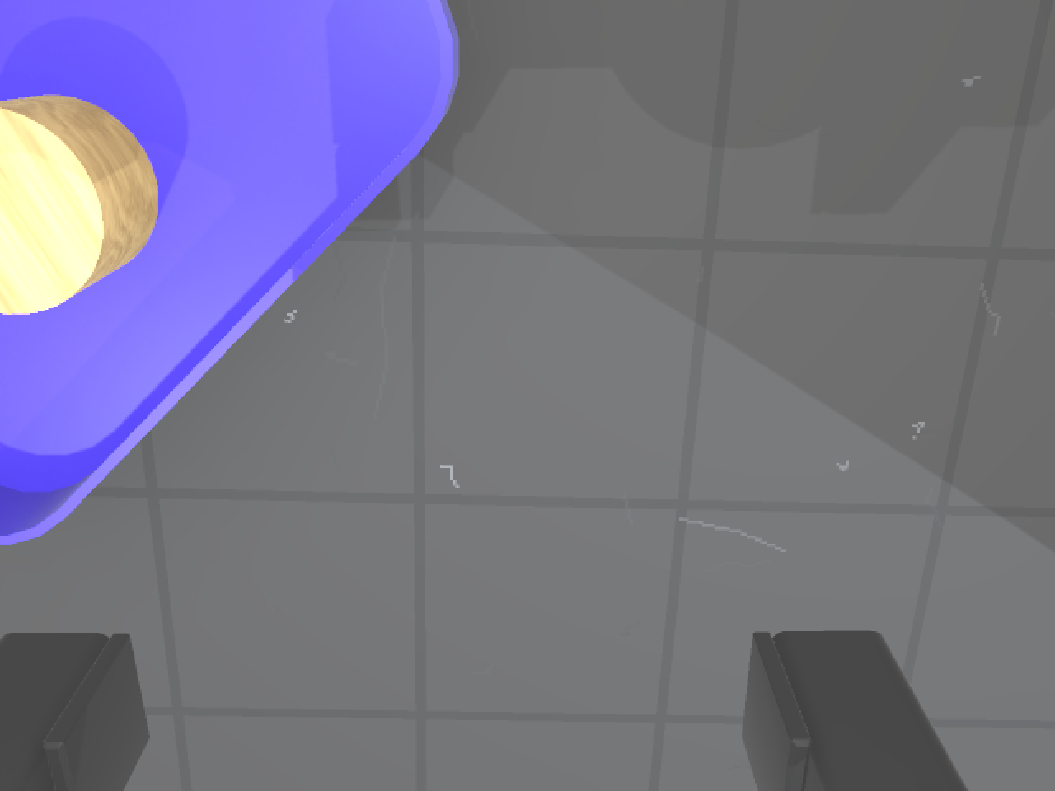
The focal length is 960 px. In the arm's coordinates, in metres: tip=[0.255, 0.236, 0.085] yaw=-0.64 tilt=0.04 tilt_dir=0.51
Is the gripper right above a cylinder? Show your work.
Cylinder: at (68, 200)
Where the gripper would land: (472, 396)
Offset right in the picture ≈ -0.065 m
Offset up in the picture ≈ 0.047 m
Picture right, in the arm's axes = (cos(yaw), sin(yaw)) = (cos(-0.64), sin(-0.64)) = (0.802, -0.597)
Picture up, in the arm's axes = (-sin(yaw), cos(yaw)) = (0.597, 0.802)
Move = offset right × picture right + offset up × picture up = -0.065 × (0.802, -0.597) + 0.047 × (0.597, 0.802) = (-0.024, 0.076) m
New position = tip + move = (0.255, 0.236) + (-0.024, 0.076) = (0.231, 0.312) m
Distance to move = √((-0.024)² + 0.076²) = 0.080 m
Lined up (within 0.02 m)? 0.080 ≥ 0.02, so no
